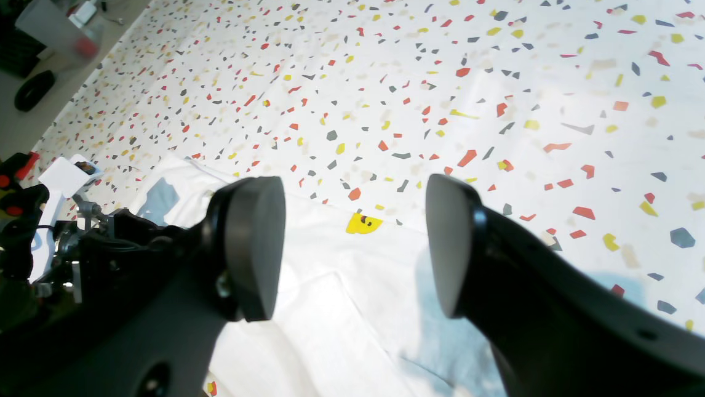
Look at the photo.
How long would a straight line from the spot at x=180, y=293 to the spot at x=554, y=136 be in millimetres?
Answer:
About 315 millimeters.
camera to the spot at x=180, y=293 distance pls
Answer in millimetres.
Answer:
About 69 millimeters.
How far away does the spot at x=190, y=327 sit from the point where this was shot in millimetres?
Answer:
About 72 millimeters.
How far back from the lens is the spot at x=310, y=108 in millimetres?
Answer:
About 425 millimeters.
